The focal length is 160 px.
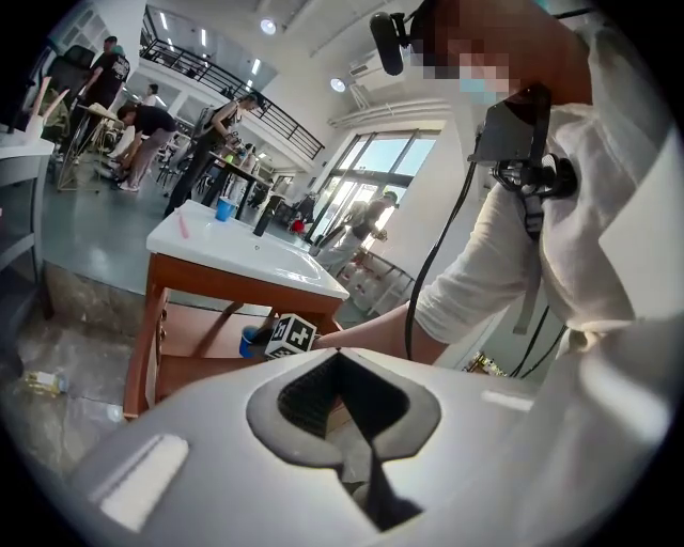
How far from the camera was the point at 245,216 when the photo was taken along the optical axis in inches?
127.65

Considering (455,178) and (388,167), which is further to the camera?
(388,167)

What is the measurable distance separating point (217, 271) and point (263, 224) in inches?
14.35

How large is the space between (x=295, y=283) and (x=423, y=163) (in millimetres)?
3621

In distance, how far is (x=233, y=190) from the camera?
116.37 inches

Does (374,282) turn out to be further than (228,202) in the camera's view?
Yes

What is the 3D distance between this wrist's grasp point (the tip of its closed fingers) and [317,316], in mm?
527

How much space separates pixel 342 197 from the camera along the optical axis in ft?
14.358

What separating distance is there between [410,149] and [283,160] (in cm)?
434.4

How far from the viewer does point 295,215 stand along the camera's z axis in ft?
15.808

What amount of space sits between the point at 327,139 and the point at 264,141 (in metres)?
2.434

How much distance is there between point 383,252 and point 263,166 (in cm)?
545.8

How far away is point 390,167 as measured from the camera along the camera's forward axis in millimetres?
3523

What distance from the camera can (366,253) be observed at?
2.697 metres

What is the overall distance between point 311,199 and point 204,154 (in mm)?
3798

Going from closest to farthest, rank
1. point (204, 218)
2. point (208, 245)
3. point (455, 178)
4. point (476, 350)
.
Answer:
point (208, 245) < point (204, 218) < point (476, 350) < point (455, 178)

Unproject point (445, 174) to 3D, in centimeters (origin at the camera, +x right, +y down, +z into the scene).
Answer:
(192.2, -171.5, 234.2)

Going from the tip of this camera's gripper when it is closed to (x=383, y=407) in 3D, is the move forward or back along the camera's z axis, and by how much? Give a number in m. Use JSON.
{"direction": "back", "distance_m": 0.046}

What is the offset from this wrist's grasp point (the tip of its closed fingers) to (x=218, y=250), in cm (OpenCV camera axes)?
(-28.0, -9.7, 20.7)

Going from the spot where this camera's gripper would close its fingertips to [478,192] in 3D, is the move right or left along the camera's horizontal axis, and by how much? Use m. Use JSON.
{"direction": "right", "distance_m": 2.043}

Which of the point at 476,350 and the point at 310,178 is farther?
the point at 310,178

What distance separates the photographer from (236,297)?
13.60 inches

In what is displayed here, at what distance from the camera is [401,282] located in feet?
7.079

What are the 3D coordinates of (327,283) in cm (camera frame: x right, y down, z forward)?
(-3.9, 5.1, 58.3)

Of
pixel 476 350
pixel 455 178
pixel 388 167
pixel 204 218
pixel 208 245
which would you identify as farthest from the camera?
pixel 388 167

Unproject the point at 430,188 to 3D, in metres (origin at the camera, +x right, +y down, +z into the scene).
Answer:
(1.650, -1.462, 2.489)

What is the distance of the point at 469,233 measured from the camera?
1.952m
